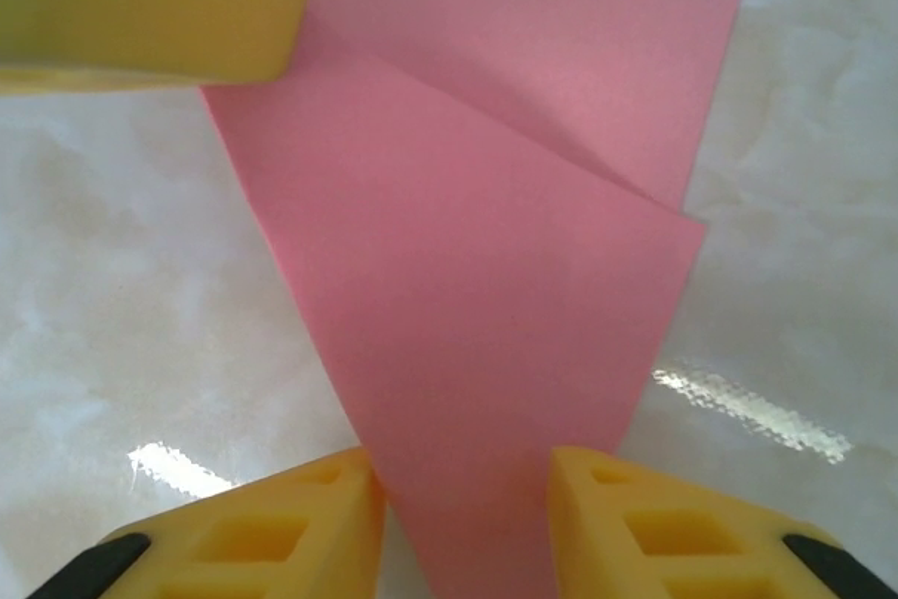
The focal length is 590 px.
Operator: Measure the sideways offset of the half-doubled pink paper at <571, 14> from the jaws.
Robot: Close to 1.8 centimetres to the right.
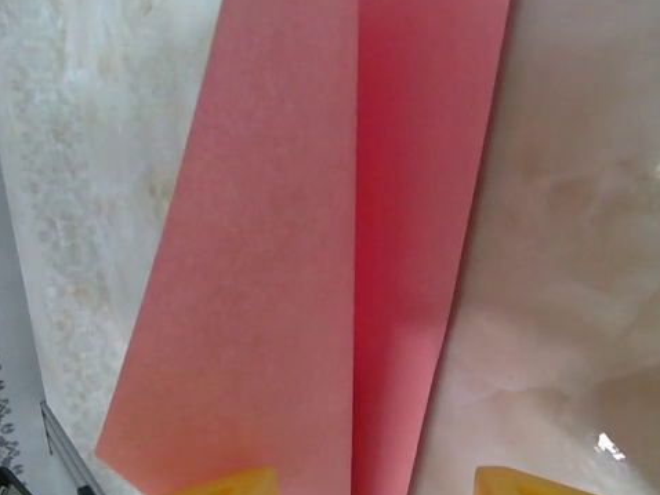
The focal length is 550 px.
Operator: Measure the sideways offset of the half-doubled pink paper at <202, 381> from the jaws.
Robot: Close to 3.0 centimetres to the left.
